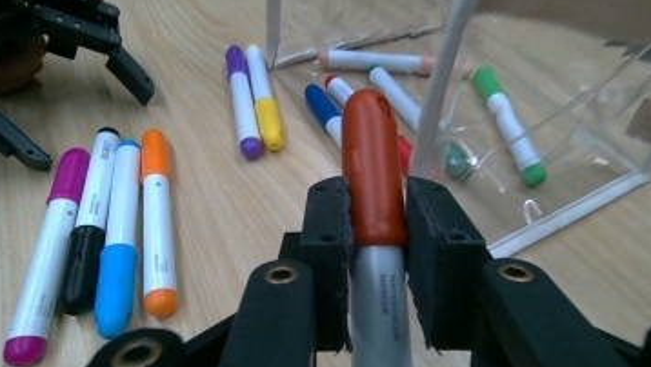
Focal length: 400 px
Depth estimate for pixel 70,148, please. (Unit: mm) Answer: 280 mm
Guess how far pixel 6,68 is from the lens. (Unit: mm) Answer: 294 mm
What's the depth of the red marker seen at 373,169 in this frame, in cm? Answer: 10.3 cm
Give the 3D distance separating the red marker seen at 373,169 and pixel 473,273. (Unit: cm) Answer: 3.9 cm
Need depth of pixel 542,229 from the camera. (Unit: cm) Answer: 23.2 cm
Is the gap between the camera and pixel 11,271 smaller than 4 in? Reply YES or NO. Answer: NO
